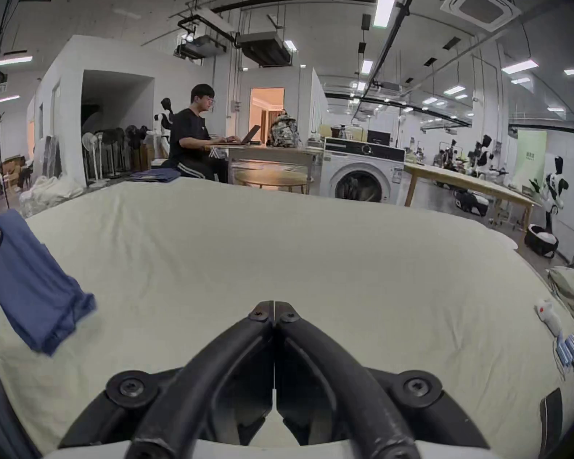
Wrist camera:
Tell me the distance from the viewpoint to the spot at (207, 152).
A. 71 inches
B. 41 inches
A

Tell me which of the spot at (345, 61) and the spot at (428, 294) is more distant from the lens.
A. the spot at (428, 294)
B. the spot at (345, 61)
B

Depth of the spot at (243, 37) from the viewer?
A. 78 inches
B. 144 inches
B

Estimate the distance from the camera to the spot at (382, 290).
A. 23 inches
B. 15 inches
C. 7 inches
D. 10 inches
B

